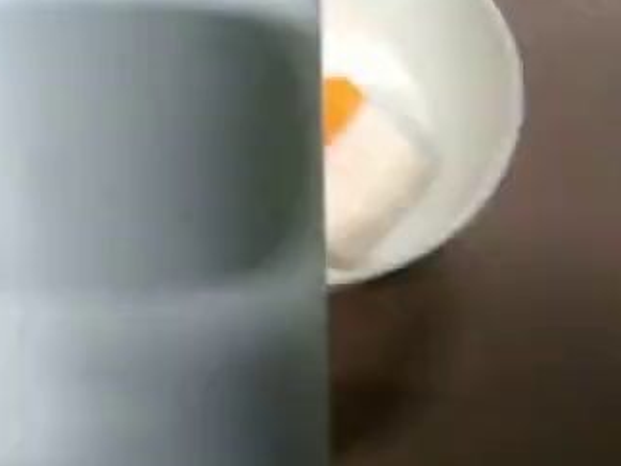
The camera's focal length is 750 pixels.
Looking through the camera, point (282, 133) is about 8.9 cm away.
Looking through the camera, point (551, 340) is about 22.9 cm away.
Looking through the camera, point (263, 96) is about 8.6 cm away.
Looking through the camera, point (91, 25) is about 7.4 cm away.
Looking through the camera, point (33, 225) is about 7.6 cm away.
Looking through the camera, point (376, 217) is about 22.5 cm away.
